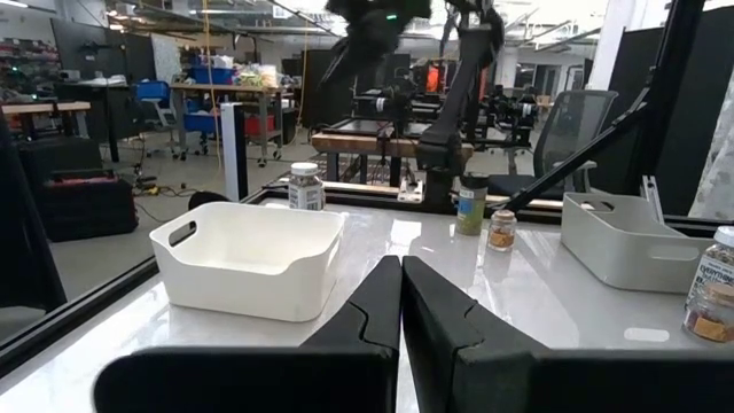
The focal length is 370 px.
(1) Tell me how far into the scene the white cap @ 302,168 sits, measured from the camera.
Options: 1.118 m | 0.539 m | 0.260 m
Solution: 0.539 m
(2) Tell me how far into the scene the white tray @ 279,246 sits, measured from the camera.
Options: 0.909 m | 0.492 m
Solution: 0.492 m
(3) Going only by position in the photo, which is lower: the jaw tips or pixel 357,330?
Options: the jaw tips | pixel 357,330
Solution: pixel 357,330
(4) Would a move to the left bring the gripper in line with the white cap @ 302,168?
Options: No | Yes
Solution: Yes
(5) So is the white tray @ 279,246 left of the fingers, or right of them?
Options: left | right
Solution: left
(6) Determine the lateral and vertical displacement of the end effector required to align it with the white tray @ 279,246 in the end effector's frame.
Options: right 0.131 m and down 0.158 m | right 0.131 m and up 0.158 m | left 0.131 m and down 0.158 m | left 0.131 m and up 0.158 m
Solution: left 0.131 m and down 0.158 m
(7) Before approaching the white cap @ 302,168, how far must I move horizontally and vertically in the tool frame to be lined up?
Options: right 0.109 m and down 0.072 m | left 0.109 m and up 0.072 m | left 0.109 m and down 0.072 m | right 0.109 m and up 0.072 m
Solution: left 0.109 m and down 0.072 m
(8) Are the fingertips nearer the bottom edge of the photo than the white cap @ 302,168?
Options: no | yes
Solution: yes
